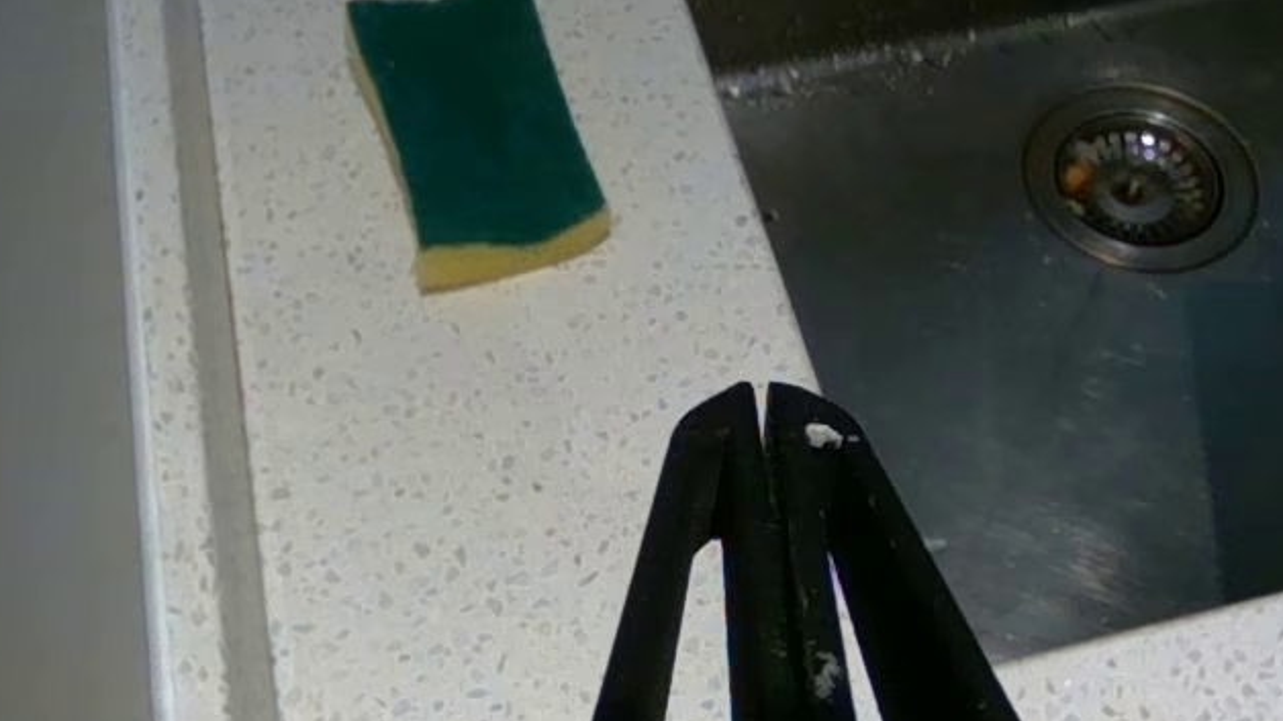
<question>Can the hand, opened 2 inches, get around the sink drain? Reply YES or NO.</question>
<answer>NO</answer>
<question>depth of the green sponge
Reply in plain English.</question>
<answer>Its depth is about 14.4 inches.</answer>
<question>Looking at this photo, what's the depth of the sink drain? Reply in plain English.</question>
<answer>The sink drain sits about 26.7 inches away.</answer>
